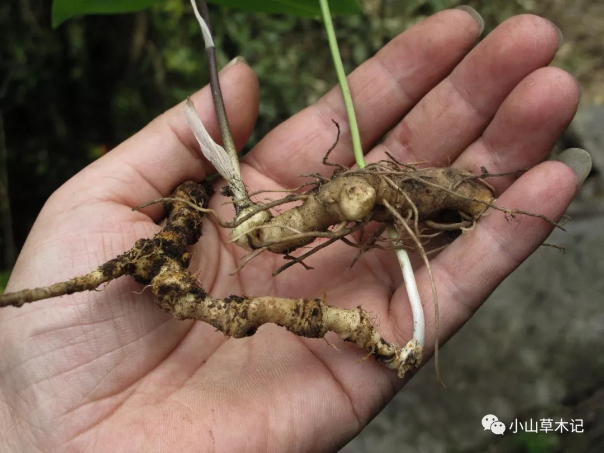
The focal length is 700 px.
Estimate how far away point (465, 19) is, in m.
0.213
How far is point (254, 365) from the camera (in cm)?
18.6
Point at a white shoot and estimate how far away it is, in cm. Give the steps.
Pixel: (412, 297)
Opposite edges: (392, 227), (420, 354)
Span in pixels = √((420 − 392)² + (354 − 227)²) = 130 px
Real span ≈ 3.5 cm
Depth = focal length × real span / span in pixels = 700 × 3.5 / 130 = 18.8 cm
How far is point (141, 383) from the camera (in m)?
0.182
